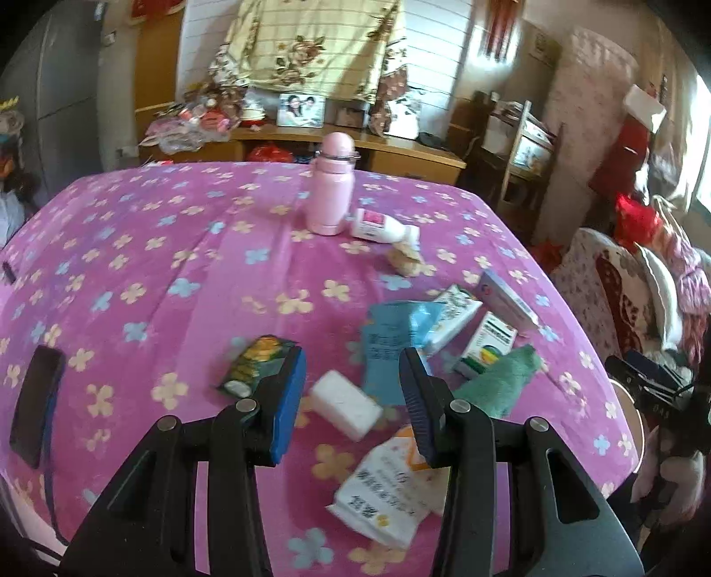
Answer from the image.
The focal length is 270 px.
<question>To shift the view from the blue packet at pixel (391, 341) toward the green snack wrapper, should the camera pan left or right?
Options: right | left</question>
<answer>left</answer>
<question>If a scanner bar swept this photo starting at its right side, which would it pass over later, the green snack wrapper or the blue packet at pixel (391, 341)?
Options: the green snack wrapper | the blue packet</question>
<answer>the green snack wrapper</answer>
